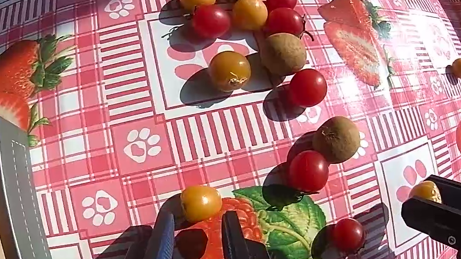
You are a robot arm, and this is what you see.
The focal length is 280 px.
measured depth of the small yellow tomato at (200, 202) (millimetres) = 129
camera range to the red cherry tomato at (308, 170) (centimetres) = 13
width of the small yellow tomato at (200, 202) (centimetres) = 2
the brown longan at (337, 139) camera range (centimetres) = 13
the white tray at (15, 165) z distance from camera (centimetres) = 12
